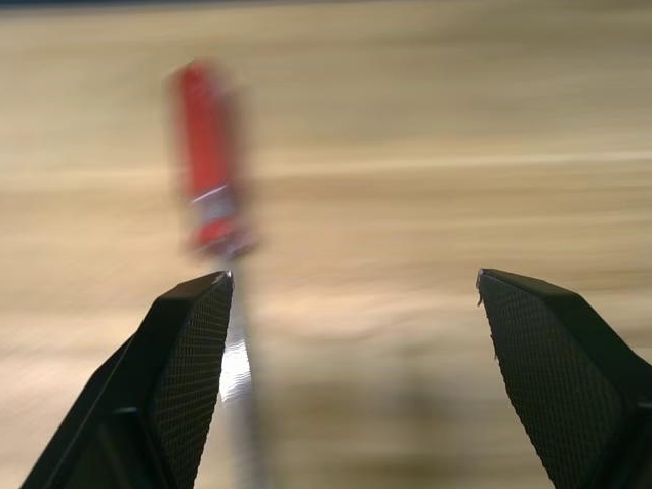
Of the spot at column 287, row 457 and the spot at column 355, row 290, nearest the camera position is the spot at column 287, row 457.
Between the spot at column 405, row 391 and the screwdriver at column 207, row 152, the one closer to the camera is the spot at column 405, row 391.
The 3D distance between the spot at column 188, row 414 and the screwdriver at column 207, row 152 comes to 13.3 cm.
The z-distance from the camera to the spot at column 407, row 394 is 14.6 cm.
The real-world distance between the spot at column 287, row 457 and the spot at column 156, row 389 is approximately 9.9 cm.
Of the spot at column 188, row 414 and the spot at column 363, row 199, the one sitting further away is the spot at column 363, row 199.
